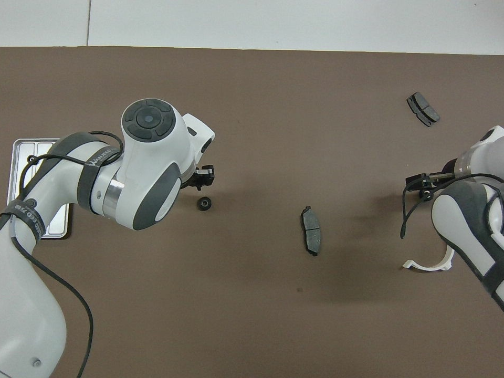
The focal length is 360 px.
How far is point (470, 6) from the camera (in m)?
0.964
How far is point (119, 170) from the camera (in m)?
0.487
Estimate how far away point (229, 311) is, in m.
0.846
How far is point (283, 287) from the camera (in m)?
0.851
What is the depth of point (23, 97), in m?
0.905
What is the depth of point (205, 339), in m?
0.832
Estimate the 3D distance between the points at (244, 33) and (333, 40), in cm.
23.3
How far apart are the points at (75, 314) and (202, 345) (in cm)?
30.0
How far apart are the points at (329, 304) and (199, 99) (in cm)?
59.5
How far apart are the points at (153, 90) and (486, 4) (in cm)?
91.5
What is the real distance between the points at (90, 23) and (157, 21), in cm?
17.6
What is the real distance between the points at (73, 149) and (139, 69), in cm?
50.8
